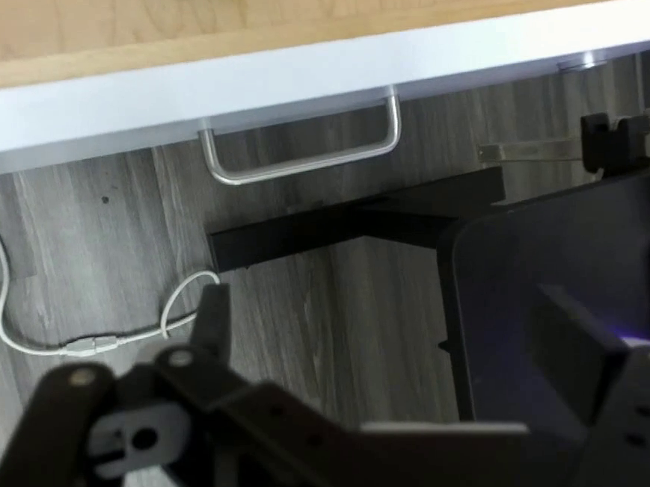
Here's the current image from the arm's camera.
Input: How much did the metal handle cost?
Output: The photo can't show its price.
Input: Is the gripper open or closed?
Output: Open
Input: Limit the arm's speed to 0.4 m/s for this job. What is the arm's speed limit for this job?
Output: 0.4 m/s
Input: Is distance camera to the spot at pixel (538, 271) smaller than 43 cm? (Y/N)
Output: Y.
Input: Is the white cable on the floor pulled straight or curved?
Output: Curved
